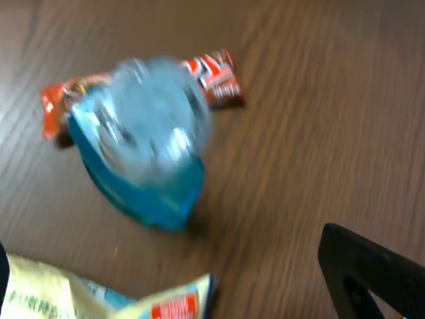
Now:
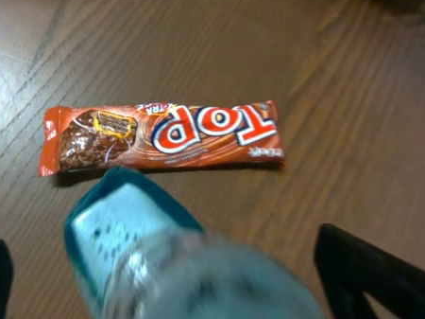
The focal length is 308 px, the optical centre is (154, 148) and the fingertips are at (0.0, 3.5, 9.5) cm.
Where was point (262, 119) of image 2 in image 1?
[218, 64]
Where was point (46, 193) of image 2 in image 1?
[53, 155]
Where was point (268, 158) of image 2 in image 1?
[230, 97]
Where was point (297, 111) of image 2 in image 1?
[251, 54]
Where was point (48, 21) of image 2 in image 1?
[29, 17]
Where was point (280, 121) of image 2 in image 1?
[238, 66]
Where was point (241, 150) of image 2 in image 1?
[206, 93]
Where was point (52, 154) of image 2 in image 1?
[52, 121]
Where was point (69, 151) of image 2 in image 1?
[65, 115]
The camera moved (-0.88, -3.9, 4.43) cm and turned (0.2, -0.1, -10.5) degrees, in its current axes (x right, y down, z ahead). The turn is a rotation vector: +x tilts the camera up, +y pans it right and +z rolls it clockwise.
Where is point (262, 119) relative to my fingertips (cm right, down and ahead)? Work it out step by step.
In image 1: (218, 64)
Lens distortion: small
With the camera's turn undone = (218, 64) rotated by (-0.2, 0.1, 10.5) degrees = (233, 78)
Shift in y = 78 - 119 = -41 px
Pixels from centre = 78 - 148 = -70 px
Depth = (focal length · move down - pixels from centre · move ahead) / shift = (308 · (-3.9) - (-70) · 4.43) / (-41) = (-1201.2 - (-310.1)) / (-41) = -891.1 / (-41) = 21.7 cm
Right of the camera = (x - centre x) · depth / focal length = (262 - 154) · 21.7 / 308 = 7.6 cm
Down from the camera = (y - centre y) · depth / focal length = (119 - 148) · 21.7 / 308 = -2.0 cm
From the fingertips = (right, down, depth) - fingertips = (7.6, -2.0, 21.7) - (0.0, 3.5, 9.5) = (7.6, -5.5, 12.2) cm
Between the fingers? no
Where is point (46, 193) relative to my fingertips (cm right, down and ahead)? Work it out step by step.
In image 1: (53, 155)
Lens distortion: small
With the camera's turn undone = (53, 155) rotated by (-0.2, 0.1, 10.5) degrees = (54, 138)
Shift in y = 138 - 193 = -55 px
Pixels from centre = 138 - 148 = -10 px
Depth = (focal length · move down - pixels from centre · move ahead) / shift = (308 · (-3.9) - (-10) · 4.43) / (-55) = (-1201.2 - (-44.3)) / (-55) = -1156.9 / (-55) = 21.0 cm
Right of the camera = (x - centre x) · depth / focal length = (46 - 154) · 21.0 / 308 = -7.4 cm
Down from the camera = (y - centre y) · depth / focal length = (193 - 148) · 21.0 / 308 = 3.1 cm
From the fingertips = (right, down, depth) - fingertips = (-7.4, 3.1, 21.0) - (0.0, 3.5, 9.5) = (-7.4, -0.4, 11.5) cm
Between the fingers? no
